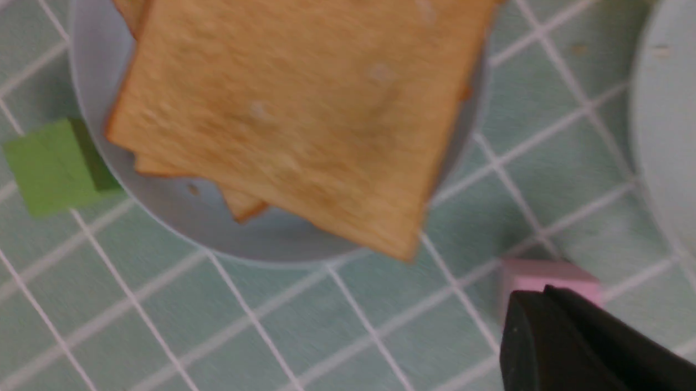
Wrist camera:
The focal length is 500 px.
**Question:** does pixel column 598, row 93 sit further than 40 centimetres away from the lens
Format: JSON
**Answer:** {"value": false}

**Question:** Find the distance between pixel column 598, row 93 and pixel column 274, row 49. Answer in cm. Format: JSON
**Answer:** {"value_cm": 15.0}

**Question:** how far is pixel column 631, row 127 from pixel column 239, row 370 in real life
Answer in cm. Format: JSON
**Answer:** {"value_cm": 22.4}

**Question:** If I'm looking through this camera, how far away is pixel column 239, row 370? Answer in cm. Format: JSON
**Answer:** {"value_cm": 25.8}

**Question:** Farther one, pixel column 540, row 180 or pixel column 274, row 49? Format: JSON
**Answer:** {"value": "pixel column 540, row 180"}

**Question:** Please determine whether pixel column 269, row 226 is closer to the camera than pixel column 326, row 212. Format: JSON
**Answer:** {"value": false}

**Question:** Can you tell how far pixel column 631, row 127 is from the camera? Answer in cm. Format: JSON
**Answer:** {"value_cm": 23.1}

